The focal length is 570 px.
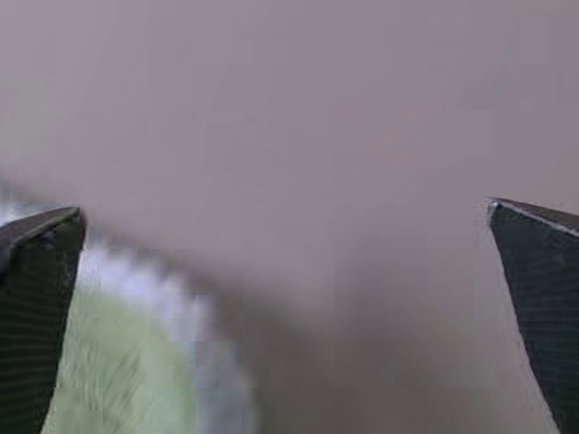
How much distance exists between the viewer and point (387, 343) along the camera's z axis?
0.133 metres

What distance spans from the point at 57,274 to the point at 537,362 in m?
0.073

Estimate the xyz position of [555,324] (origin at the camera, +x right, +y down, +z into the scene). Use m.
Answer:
(0.037, 0.015, 0.085)

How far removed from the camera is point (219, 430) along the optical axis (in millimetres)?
129

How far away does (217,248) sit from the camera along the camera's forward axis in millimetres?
155

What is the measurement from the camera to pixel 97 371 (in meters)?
0.140

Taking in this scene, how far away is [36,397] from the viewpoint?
75 millimetres

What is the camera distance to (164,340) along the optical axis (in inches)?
5.58

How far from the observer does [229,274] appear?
15.0 centimetres

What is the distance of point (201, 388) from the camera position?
134 mm

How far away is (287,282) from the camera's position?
0.479 ft

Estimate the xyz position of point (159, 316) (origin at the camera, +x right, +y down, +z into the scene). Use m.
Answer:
(-0.033, 0.025, 0.145)

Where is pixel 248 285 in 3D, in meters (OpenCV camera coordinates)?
(-0.011, 0.017, 0.147)
